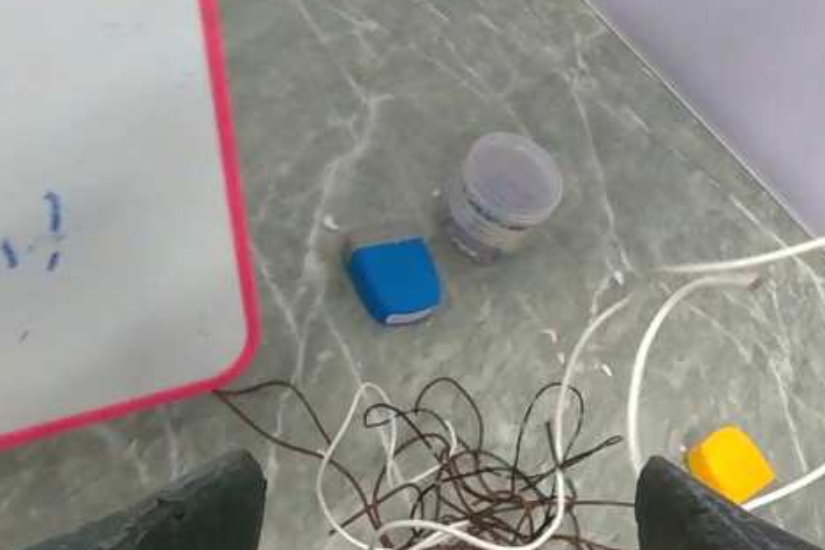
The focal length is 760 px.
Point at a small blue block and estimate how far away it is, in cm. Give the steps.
Position in the image: (388, 260)
Opposite edges: (356, 288), (433, 257)
Size in pixels = √((433 - 356)² + (288 - 257)²) = 83 px
True size ≈ 4.7 cm
Depth = focal length × true size / size in pixels = 760 × 4.7 / 83 = 43.0 cm
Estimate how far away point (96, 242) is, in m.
0.28
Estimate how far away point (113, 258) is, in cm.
28.6
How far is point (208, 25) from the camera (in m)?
0.27
